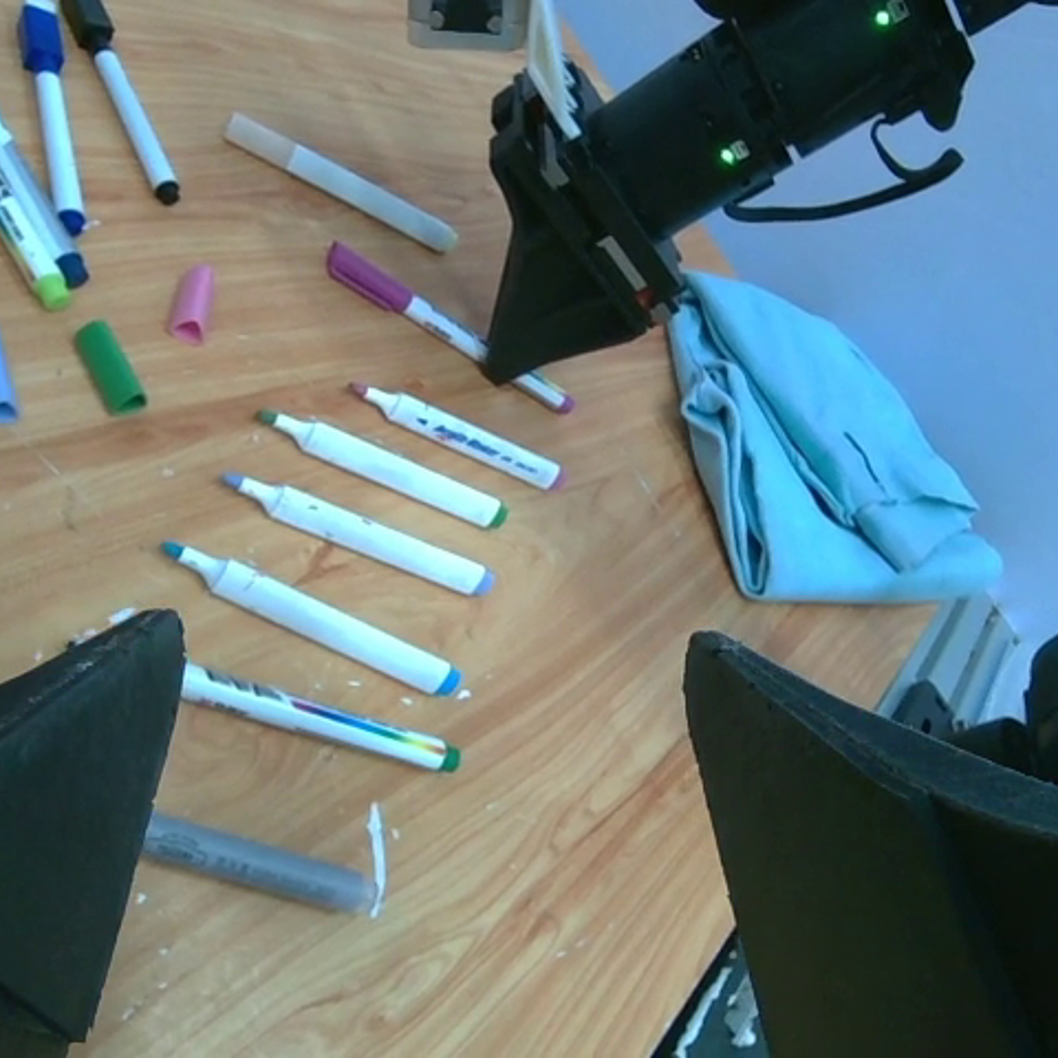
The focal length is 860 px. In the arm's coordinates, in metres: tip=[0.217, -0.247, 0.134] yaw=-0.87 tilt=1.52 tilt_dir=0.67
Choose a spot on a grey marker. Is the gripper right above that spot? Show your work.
Grey marker: at (256, 865)
Spot straight below the gripper: (183, 819)
Error right in the image ≈ 0.023 m
Error up in the image ≈ -0.007 m
Image right, in the arm's axes = (cos(yaw), sin(yaw)) = (cos(-0.87), sin(-0.87)) = (0.645, -0.764)
Image up, in the arm's axes = (-sin(yaw), cos(yaw)) = (0.764, 0.645)
Move = error right × image right + error up × image up = 0.023 × (0.645, -0.764) + (-0.007) × (0.764, 0.645) = (0.009, -0.022) m
New position = tip + move = (0.217, -0.247) + (0.009, -0.022) = (0.226, -0.269) m
Distance to move = √(0.009² + (-0.022)²) = 0.024 m
Lined up (within 0.02 m)? 0.024 ≥ 0.02, so no
